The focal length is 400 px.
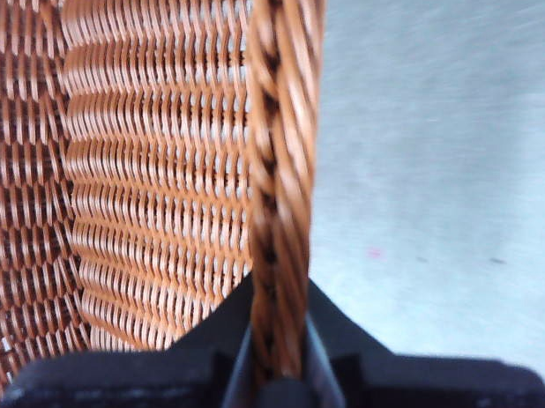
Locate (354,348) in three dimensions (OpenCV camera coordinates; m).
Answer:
(0.017, 0.030, 0.081)

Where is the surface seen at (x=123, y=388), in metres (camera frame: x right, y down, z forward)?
(-0.020, 0.024, 0.053)

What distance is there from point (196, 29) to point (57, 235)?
0.151m

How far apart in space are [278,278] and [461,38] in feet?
1.006

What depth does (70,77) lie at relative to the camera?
229 millimetres

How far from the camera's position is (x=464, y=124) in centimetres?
31.3

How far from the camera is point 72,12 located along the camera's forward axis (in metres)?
0.218

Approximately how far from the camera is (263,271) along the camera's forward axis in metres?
0.094

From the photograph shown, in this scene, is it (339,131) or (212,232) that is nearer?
(212,232)

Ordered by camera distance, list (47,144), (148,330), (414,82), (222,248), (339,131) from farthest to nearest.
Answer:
(339,131) > (414,82) > (47,144) > (148,330) > (222,248)

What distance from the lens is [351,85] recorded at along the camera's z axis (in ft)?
1.148

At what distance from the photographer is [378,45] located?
0.341 m

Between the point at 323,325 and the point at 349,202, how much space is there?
0.871 ft

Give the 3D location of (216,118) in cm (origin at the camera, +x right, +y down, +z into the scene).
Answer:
(-2.5, -3.8, 17.7)

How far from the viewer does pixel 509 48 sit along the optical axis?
301 mm

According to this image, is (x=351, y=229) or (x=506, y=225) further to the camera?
(x=351, y=229)

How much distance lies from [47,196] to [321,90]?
9.35 inches

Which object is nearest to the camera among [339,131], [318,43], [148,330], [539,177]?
[318,43]

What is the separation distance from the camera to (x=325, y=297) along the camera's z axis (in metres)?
0.107

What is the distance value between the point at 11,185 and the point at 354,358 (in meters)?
0.229

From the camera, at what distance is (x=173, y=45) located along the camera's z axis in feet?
0.610

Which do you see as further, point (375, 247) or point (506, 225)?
point (375, 247)

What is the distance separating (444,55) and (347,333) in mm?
302
